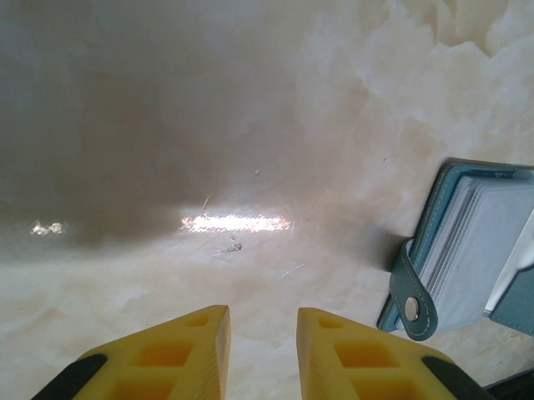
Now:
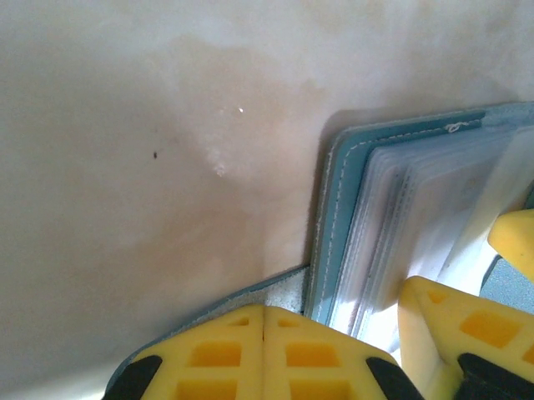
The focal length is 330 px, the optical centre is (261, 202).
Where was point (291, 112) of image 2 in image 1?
[433, 152]
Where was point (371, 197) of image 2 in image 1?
[459, 200]
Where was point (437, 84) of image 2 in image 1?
[493, 152]
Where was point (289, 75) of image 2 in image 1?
[437, 136]
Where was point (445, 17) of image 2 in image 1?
[501, 121]
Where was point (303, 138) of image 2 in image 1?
[433, 165]
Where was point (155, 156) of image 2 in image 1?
[384, 159]
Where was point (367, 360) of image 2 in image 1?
on the gripper
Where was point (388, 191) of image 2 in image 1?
[467, 199]
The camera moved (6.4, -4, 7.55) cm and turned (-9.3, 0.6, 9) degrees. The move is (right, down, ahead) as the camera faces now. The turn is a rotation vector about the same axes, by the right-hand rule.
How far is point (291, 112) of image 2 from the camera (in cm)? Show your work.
Match in image 1: (433, 152)
Lens distortion: small
Without the rotation = (433, 152) rotated by (9.3, -0.6, -9) degrees = (422, 68)
Disparity in x = 422 - 291 = 131 px
Pixels from centre = 422 - 261 = 161 px
Depth = (focal length * move right - pixels from centre * move ahead) / disparity = (330 * 6.4 - 161 * 7.55) / 131 = (2112 - 1215.55) / 131 = 896.45 / 131 = 6.8 cm
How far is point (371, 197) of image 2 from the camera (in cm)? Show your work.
Match in image 1: (459, 200)
Lens distortion: small
Without the rotation = (459, 200) rotated by (9.3, -0.6, -9) degrees = (452, 115)
Disparity in y = 115 - 197 = -82 px
Pixels from centre = 115 - 202 = -87 px
Depth = (focal length * move down - pixels from centre * move ahead) / disparity = (330 * (-4) - (-87) * 7.55) / (-82) = (-1320 - (-656.85)) / (-82) = -663.15 / (-82) = 8.1 cm
